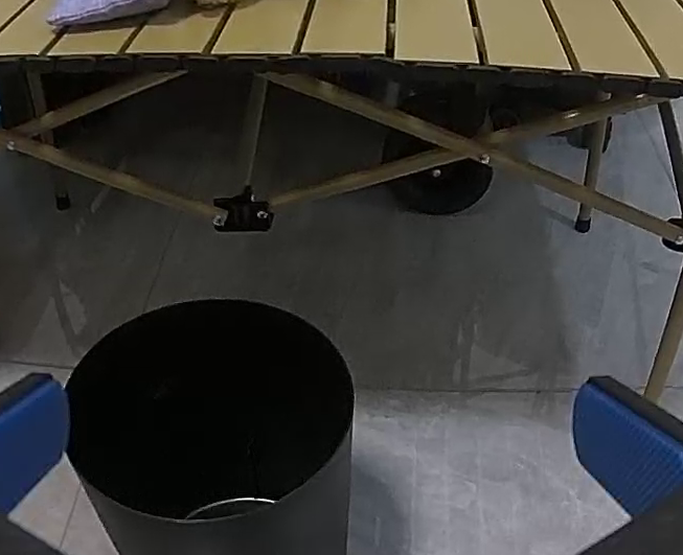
<question>What is the distance between the black cylindrical metal bin at (209, 443) and pixel (301, 530), measured point to point (cm)? Leave out the unit.</question>
<answer>21.5</answer>
<question>Which of pixel (46, 330) and the black cylindrical metal bin at (209, 443) is at the greater distance from the camera?</question>
<answer>pixel (46, 330)</answer>
<question>Is pixel (527, 501) set back farther from the camera than pixel (605, 302)? (Y/N)</question>
<answer>N</answer>
<question>What's the depth of pixel (301, 530) in this frame (cm)? Leave out the unit.</question>
<answer>53.4</answer>
<question>Of pixel (665, 199) and pixel (306, 374), which sits deeper in the scene?</question>
<answer>pixel (665, 199)</answer>
<question>Looking at this photo, what's the depth of pixel (241, 45) (cm)? Leave out the unit.</question>
<answer>49.1</answer>
<question>what's the real distance pixel (241, 45) to pixel (46, 330)
(in cm) Leave out the unit.</question>
<answer>64.4</answer>
